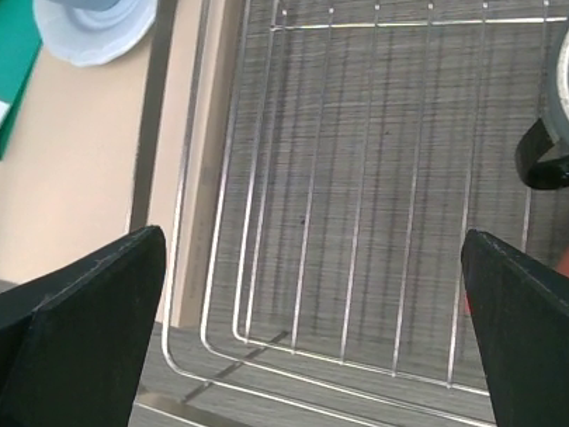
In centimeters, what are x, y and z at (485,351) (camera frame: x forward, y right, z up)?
(12.9, 4.8, -3.3)

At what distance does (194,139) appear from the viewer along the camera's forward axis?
1.220 ft

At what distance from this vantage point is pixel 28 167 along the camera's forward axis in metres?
0.459

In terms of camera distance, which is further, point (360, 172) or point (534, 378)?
point (360, 172)

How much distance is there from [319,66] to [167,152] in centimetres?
12.0

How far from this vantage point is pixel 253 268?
0.361 metres

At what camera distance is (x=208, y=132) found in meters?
0.367

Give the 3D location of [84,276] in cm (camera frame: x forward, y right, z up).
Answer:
(10.9, -3.8, -1.2)

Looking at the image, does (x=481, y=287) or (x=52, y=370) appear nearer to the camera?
(x=52, y=370)

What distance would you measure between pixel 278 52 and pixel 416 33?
94 millimetres

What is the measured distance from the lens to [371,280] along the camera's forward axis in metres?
0.326

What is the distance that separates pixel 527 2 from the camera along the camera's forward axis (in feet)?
0.968

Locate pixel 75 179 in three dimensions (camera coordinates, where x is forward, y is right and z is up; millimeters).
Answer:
(432, -160, 27)

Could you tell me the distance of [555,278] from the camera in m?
0.103

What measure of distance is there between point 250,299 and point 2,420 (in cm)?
28.2

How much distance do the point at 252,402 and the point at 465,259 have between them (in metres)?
0.244

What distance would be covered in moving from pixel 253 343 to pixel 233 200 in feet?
0.308

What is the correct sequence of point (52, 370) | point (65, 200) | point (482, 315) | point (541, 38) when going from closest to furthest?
point (52, 370)
point (482, 315)
point (541, 38)
point (65, 200)

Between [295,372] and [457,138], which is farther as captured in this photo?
[295,372]

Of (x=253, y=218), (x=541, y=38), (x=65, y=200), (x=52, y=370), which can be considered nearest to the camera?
(x=52, y=370)

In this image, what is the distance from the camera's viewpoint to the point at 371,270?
0.327 meters

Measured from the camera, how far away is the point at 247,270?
0.365 metres

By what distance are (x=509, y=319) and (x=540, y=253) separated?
19.6 centimetres
